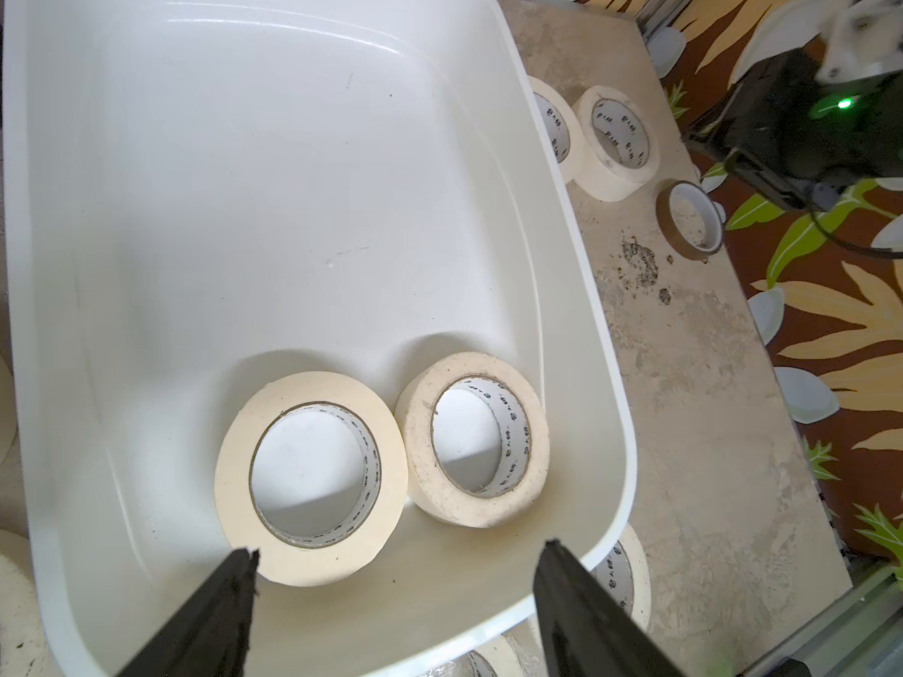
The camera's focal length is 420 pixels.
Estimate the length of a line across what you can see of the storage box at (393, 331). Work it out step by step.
True span ~ 32.8 cm
Edges: (13, 351), (604, 320)
Span in pixels = sqrt((604 - 13)**2 + (351 - 320)**2) = 592 px
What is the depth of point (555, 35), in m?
0.52
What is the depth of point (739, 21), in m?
0.55
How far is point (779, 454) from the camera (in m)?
0.46
